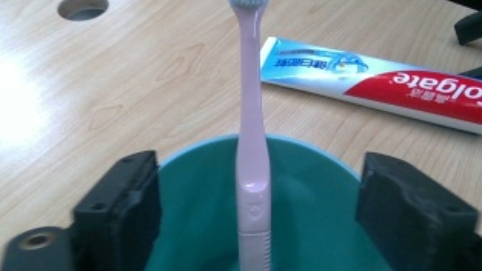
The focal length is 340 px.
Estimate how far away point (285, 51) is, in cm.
28.0
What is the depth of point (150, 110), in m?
0.260
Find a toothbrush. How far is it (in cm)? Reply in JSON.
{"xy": [253, 168], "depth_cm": 9.8}
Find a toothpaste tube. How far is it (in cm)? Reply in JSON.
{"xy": [459, 102], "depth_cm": 23.5}
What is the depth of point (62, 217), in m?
0.208
